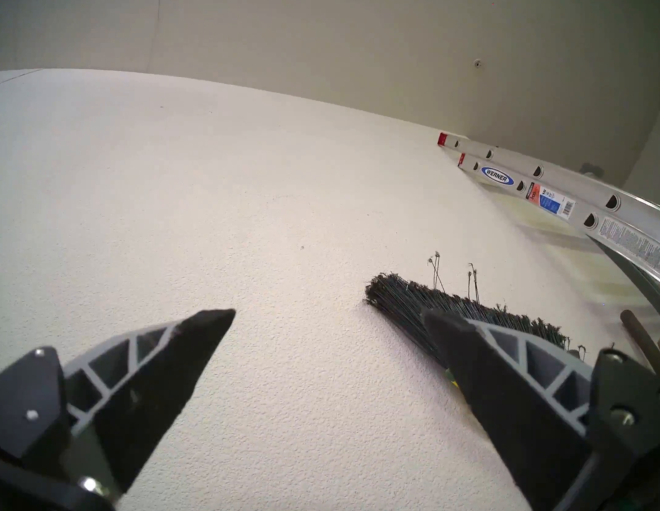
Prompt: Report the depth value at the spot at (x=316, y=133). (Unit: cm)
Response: Approximately 128.1 centimetres

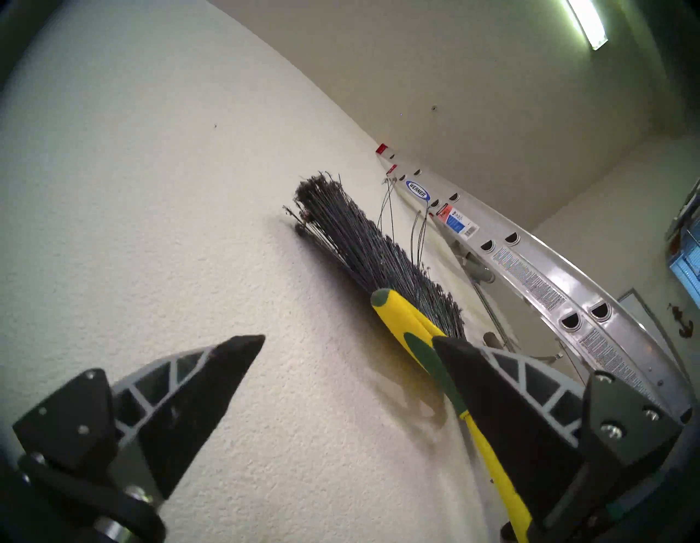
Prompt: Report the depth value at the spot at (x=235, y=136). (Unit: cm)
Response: Approximately 42.5 centimetres

